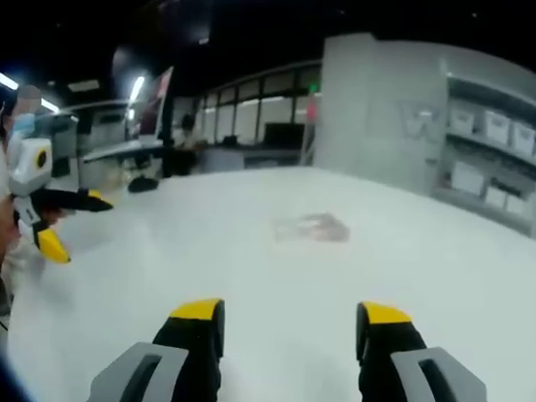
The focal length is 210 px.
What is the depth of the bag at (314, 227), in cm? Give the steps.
True size ≈ 14.0 cm
Endpoints: (274, 227), (347, 227)
Size in pixels = 347 - 274 = 73 px
Depth = focal length · true size / size in pixels = 210 · 14.0 / 73 = 40.3 cm
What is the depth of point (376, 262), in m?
0.276
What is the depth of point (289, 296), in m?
0.204
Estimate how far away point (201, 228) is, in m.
0.332
